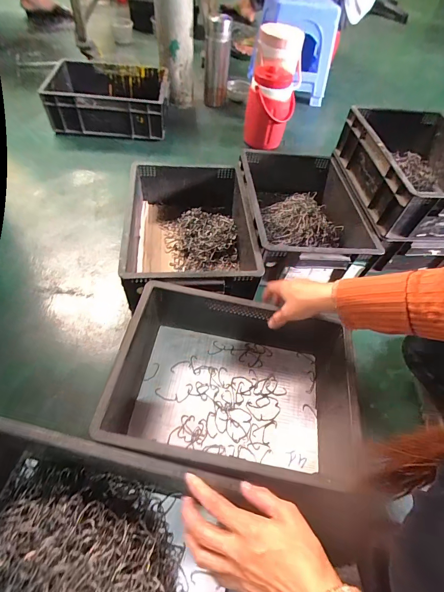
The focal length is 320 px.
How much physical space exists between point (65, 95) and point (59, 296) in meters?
0.612

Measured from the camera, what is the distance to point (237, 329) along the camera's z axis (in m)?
0.568

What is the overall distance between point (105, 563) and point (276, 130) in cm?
106.8

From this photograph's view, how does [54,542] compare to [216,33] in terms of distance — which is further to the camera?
[216,33]

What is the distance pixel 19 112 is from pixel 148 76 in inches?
16.91

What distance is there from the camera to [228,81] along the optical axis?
116.0cm

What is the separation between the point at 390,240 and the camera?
0.655 metres

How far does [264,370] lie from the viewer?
22.19 inches

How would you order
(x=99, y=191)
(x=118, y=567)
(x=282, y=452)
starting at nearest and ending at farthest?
(x=118, y=567)
(x=282, y=452)
(x=99, y=191)

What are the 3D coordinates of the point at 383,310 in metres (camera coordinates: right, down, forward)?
(0.181, 0.016, 0.354)

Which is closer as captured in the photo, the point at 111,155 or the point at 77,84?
the point at 111,155

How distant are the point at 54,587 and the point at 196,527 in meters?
0.160

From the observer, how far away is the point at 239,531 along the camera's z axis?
0.936ft

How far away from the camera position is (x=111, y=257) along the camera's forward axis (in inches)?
27.12

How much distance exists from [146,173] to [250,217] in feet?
0.918

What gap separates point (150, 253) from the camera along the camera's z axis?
0.685 metres

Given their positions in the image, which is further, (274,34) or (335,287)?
(274,34)

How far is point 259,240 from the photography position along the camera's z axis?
60.1cm

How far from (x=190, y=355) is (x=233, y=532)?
0.303 m

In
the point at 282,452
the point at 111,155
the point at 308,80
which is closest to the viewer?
the point at 282,452

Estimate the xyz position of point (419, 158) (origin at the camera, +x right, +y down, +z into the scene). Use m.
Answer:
(0.470, -0.327, 0.753)

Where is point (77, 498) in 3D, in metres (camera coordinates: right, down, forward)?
(-0.171, 0.240, 0.373)

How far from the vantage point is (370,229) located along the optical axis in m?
0.658
